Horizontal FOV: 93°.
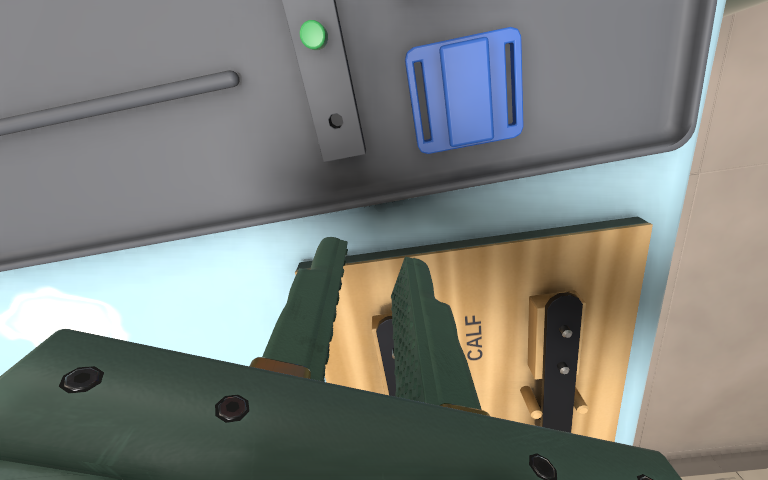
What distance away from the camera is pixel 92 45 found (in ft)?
0.613

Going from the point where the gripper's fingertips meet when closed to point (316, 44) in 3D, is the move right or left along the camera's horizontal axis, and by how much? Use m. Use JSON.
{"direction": "left", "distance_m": 0.025}

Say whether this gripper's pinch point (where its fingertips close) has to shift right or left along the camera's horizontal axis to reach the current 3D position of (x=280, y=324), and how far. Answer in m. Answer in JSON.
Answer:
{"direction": "left", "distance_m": 0.020}

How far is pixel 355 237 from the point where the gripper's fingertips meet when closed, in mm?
90

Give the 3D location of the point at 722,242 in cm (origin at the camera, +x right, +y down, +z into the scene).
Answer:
(101.9, 0.8, 110.4)

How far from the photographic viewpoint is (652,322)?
0.896 feet

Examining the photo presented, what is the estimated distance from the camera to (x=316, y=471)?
0.162 ft

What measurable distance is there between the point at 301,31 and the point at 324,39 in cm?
1.1

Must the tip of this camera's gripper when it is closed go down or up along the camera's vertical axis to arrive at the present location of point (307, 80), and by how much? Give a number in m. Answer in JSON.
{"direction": "up", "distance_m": 0.093}

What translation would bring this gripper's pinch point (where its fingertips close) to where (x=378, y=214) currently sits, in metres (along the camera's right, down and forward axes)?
(0.002, -0.028, 0.081)

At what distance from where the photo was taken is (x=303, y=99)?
0.199m

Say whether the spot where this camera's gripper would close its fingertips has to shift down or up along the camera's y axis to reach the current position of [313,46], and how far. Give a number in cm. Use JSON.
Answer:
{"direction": "up", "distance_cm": 10.1}

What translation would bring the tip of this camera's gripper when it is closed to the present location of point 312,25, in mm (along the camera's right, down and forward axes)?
(-27, -109, 14)

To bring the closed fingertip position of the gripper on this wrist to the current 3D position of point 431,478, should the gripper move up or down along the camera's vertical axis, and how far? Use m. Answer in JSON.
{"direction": "down", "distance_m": 0.023}

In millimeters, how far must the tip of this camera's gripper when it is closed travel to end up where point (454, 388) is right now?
72

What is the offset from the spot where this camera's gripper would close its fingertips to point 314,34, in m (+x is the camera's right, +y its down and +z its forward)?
(-0.026, -0.106, 0.015)

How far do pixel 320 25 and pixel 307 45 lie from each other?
10 millimetres

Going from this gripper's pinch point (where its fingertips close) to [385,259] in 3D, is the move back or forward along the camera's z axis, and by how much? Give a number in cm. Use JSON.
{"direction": "forward", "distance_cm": 7.7}

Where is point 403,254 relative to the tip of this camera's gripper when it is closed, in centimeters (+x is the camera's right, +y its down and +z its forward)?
(1.8, -0.3, 8.0)
